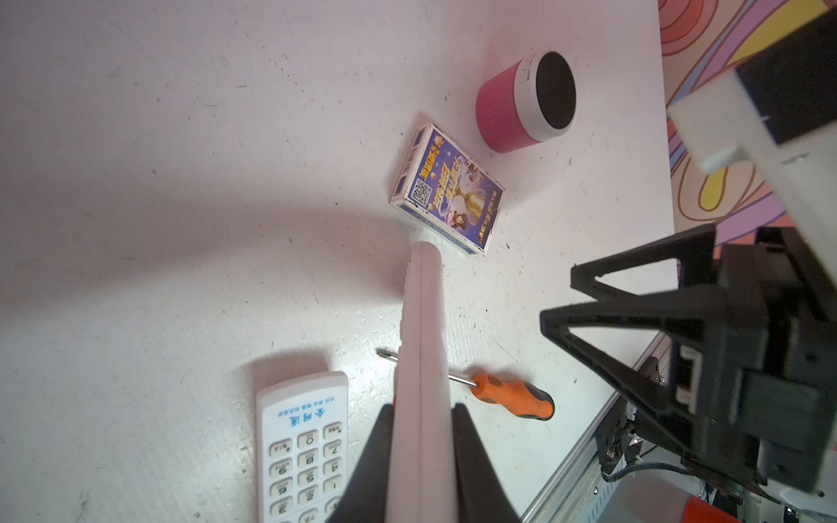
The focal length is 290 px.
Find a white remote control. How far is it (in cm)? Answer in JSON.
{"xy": [301, 407], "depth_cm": 16.1}
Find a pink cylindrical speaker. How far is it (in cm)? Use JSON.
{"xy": [527, 99], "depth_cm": 21.5}
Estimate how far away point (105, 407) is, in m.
0.135
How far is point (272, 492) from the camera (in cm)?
15.4
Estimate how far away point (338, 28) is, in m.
0.186
